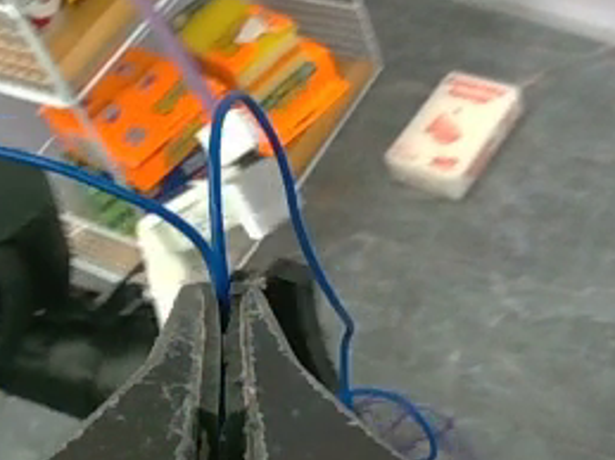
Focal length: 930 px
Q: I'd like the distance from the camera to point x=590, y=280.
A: 0.680 m.
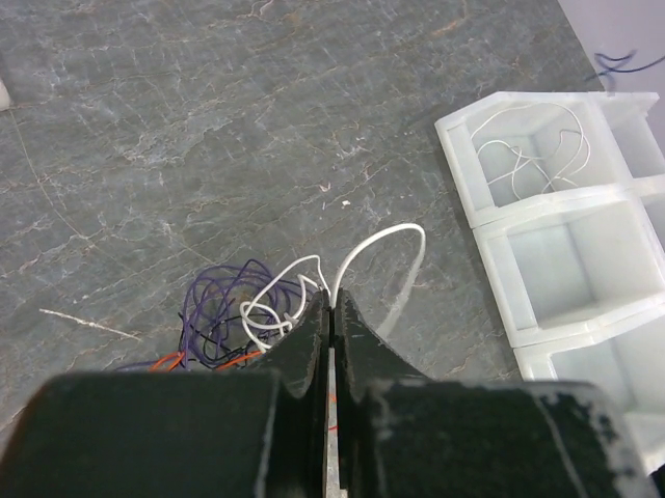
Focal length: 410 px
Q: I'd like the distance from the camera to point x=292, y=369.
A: 0.080 m.
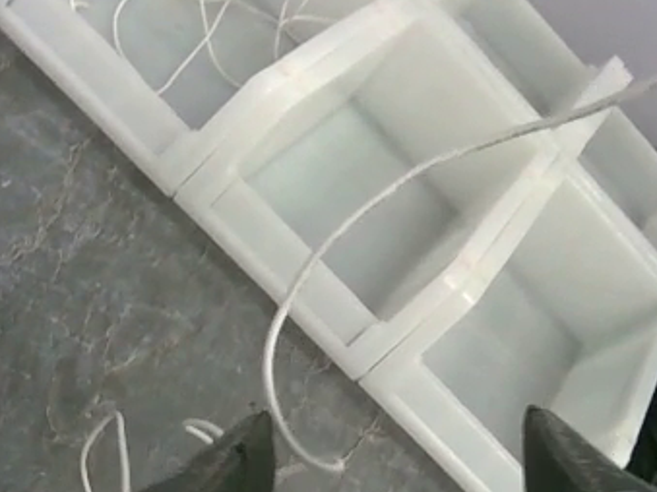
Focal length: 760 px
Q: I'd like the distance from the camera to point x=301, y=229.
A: 0.421 m.
